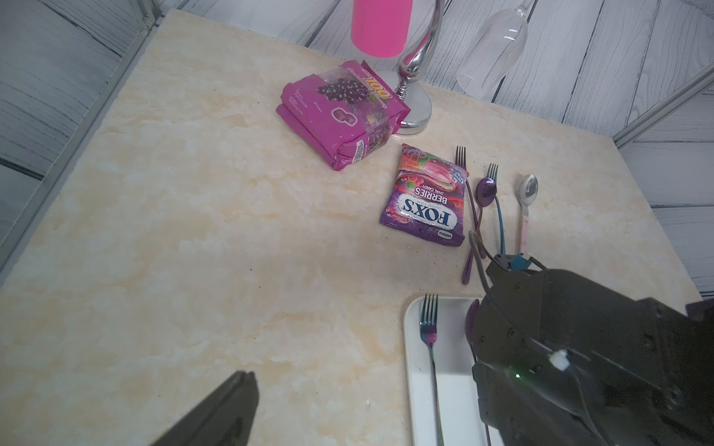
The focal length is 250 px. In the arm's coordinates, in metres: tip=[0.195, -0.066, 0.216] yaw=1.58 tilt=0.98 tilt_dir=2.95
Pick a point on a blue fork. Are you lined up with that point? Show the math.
Blue fork: pixel (427, 324)
Where the gripper would land, going straight down: (309, 371)
Offset right in the picture ≈ 0.142 m
Offset up in the picture ≈ 0.051 m
Picture right, in the arm's axes = (cos(yaw), sin(yaw)) = (cos(1.58), sin(1.58)) = (-0.009, 1.000)
Picture up, in the arm's axes = (-sin(yaw), cos(yaw)) = (-1.000, -0.009)
Move = offset right · picture right + offset up · picture up = 0.142 · (-0.009, 1.000) + 0.051 · (-1.000, -0.009) = (-0.052, 0.142) m
Goal = tip + move = (0.195, -0.066) + (-0.052, 0.142) = (0.143, 0.076) m
Length of the move = √((-0.052)² + 0.142²) = 0.151 m
Lined up (within 0.02 m)? 0.151 ≥ 0.02, so no
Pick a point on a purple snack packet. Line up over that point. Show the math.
Purple snack packet: pixel (340, 107)
Where the gripper would land, going straight down: (309, 371)
Offset right in the picture ≈ 0.007 m
Offset up in the picture ≈ 0.310 m
Picture right, in the arm's axes = (cos(yaw), sin(yaw)) = (cos(1.58), sin(1.58)) = (-0.009, 1.000)
Picture up, in the arm's axes = (-sin(yaw), cos(yaw)) = (-1.000, -0.009)
Move = offset right · picture right + offset up · picture up = 0.007 · (-0.009, 1.000) + 0.310 · (-1.000, -0.009) = (-0.310, 0.004) m
Goal = tip + move = (0.195, -0.066) + (-0.310, 0.004) = (-0.115, -0.062) m
Length of the move = √((-0.310)² + 0.004²) = 0.310 m
Lined up already (within 0.02 m)? 0.310 ≥ 0.02, so no
